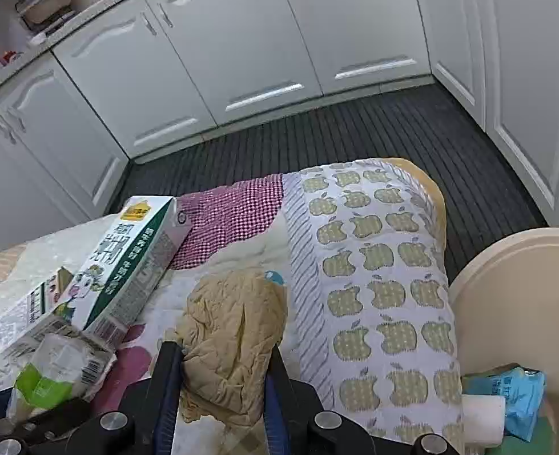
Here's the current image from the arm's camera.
Q: The crumpled tan paper ball is less than 3 inches from camera, true?
A: No.
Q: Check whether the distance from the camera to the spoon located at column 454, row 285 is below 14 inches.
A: There isn't a spoon in this view.
Q: Point to the patchwork-print tablecloth.
A: column 375, row 271
